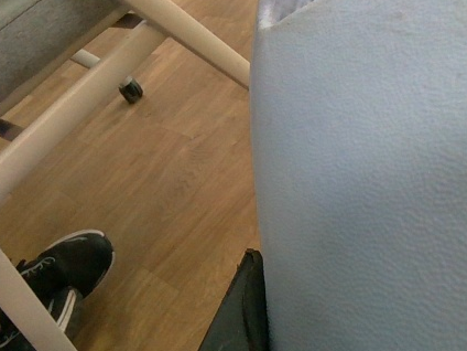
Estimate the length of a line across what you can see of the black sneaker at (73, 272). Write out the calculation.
Actual span ≈ 9.5 cm
Endpoints: (56, 242), (87, 295)
Span in the image = sqrt((87 - 56)^2 + (295 - 242)^2) = 61 px
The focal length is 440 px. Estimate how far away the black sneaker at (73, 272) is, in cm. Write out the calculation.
Depth = focal length * actual span / span in the image = 440 * 9.5 / 61 = 68.5 cm
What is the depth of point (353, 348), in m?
0.07
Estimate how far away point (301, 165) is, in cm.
7.0
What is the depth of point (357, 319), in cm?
6.7
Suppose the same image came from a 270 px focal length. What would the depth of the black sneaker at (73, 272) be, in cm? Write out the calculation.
Depth = focal length * actual span / span in the image = 270 * 9.5 / 61 = 42.0 cm
